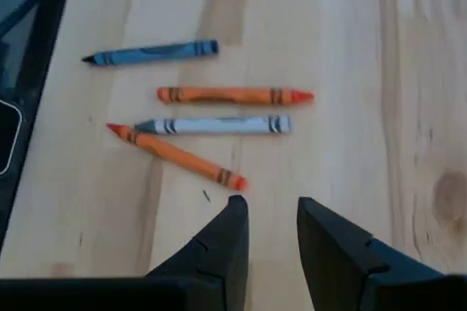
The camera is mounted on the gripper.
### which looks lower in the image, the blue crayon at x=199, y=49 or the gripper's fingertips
the gripper's fingertips

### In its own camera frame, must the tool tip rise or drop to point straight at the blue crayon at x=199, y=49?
up

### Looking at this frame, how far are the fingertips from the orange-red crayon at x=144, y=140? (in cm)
11.2cm

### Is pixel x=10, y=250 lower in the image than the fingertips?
yes

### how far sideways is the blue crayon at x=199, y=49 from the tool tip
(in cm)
4.0cm to the left

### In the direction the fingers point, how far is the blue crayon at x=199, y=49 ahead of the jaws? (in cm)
11.5cm

